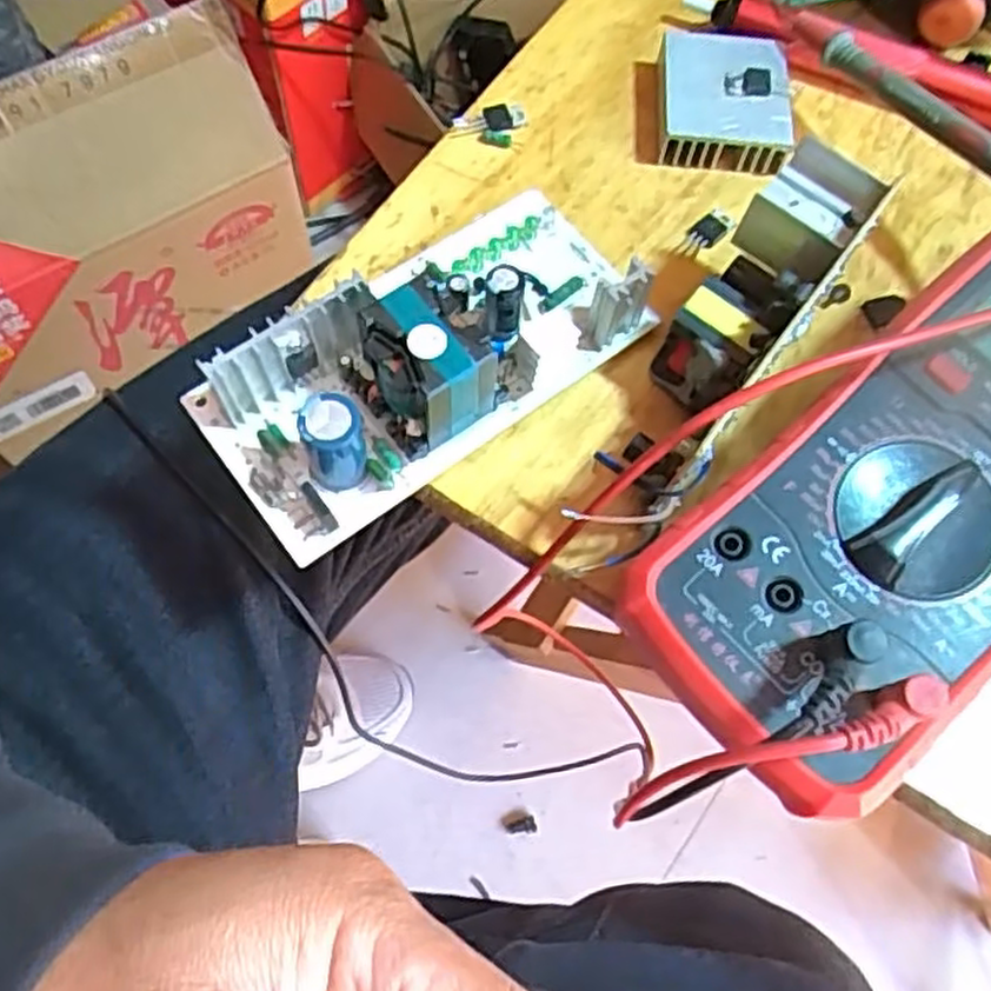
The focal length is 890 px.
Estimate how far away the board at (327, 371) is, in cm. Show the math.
Edges: (266, 525), (645, 269)
Actual size ≈ 14.6 cm
Apparent size = √((645 - 266)² + (525 - 269)²) = 457 px
Depth = focal length · actual size / apparent size = 890 · 14.6 / 457 = 28.4 cm
